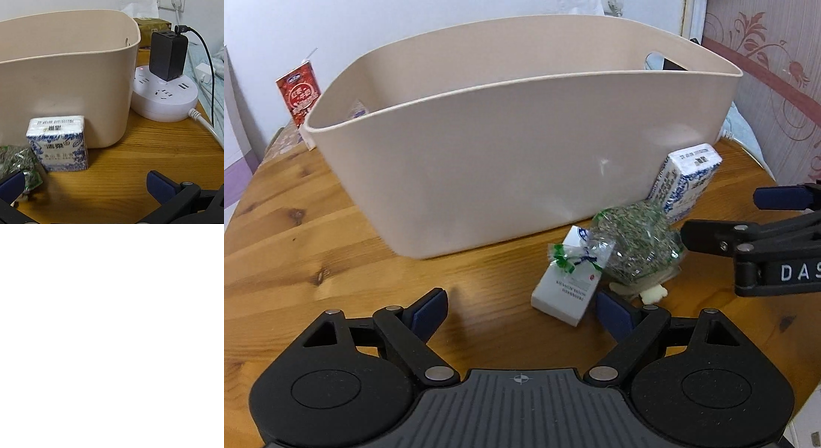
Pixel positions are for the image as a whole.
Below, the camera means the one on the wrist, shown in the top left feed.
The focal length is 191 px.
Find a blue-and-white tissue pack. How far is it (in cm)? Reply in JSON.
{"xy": [60, 145], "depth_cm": 16.0}
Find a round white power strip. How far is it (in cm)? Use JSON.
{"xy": [163, 99], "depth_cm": 23.2}
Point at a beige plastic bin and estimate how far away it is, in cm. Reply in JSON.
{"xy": [29, 86], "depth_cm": 14.2}
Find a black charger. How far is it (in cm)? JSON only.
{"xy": [167, 55], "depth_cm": 23.8}
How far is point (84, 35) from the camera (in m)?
0.298
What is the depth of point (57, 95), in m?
0.149
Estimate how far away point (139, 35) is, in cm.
15.1
